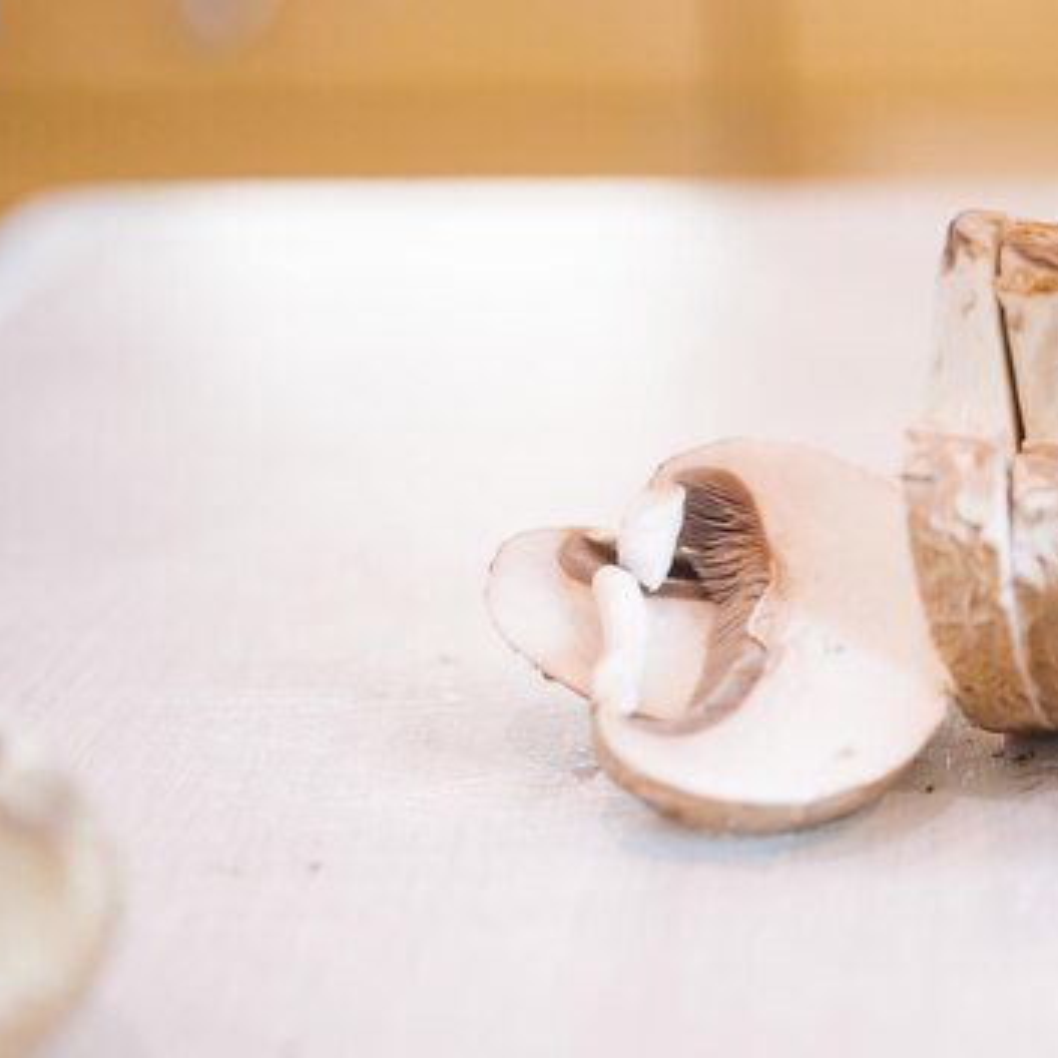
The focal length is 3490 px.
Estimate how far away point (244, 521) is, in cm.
44.1
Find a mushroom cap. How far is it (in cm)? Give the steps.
Pixel: (776, 638)
Edges: (488, 596), (939, 668)
Size in pixels = √((939 - 488)² + (668 - 596)²) = 457 px
True size ≈ 4.6 cm
Distance from the camera = focal length · true size / size in pixels = 3490 · 4.6 / 457 = 35.1 cm
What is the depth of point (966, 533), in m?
0.336
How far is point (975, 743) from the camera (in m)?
0.359
